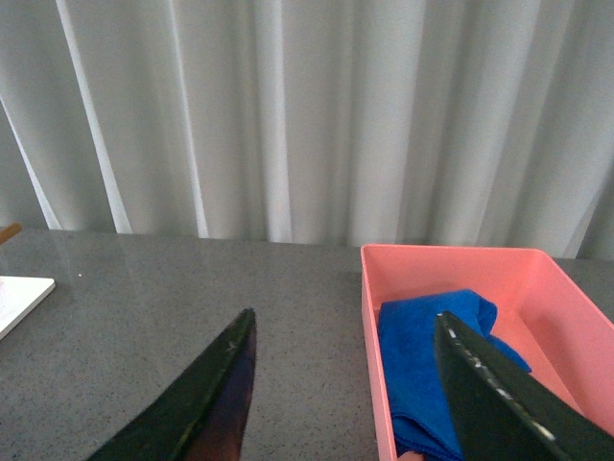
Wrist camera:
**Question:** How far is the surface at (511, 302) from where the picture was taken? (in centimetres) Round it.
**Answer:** about 54 centimetres

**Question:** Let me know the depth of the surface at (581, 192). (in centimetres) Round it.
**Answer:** about 61 centimetres

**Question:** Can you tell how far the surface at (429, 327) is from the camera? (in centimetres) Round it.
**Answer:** about 44 centimetres

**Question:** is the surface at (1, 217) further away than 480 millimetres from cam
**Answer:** yes

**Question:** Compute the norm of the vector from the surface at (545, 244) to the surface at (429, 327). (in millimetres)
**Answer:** about 394 millimetres

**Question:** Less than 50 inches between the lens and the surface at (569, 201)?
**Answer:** yes

